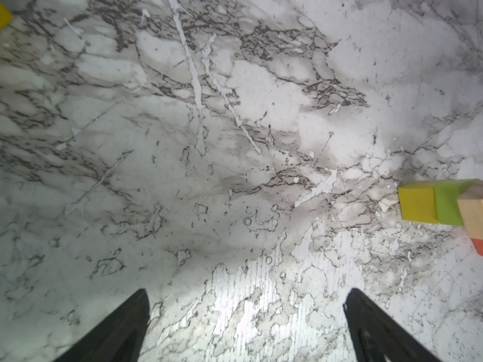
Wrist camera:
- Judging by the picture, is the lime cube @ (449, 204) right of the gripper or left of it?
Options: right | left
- right
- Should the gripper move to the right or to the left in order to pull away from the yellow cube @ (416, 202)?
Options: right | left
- left
